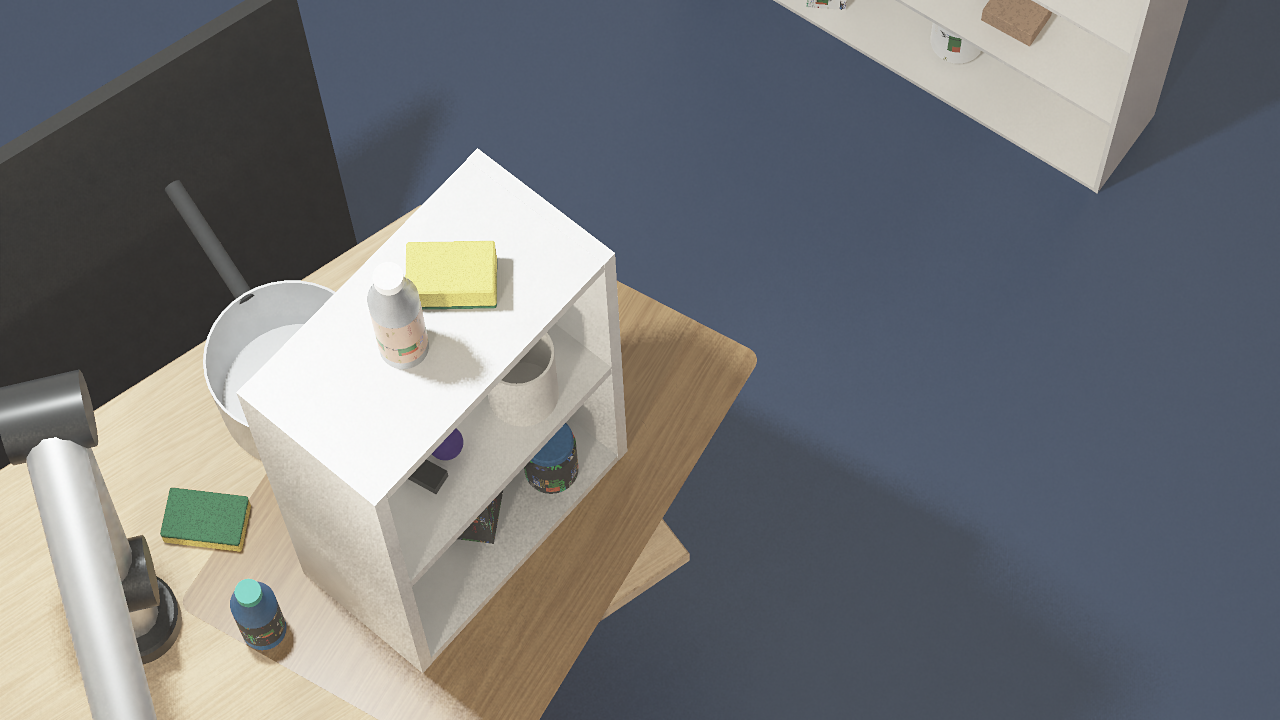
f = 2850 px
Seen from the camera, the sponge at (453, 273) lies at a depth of 2.91 m.
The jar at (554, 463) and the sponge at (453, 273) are 0.48 m apart.
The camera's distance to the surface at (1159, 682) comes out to 4.11 m.
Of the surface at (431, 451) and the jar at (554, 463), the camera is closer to the surface at (431, 451).
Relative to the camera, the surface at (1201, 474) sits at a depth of 4.24 m.
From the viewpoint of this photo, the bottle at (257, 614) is 3.26 m away.
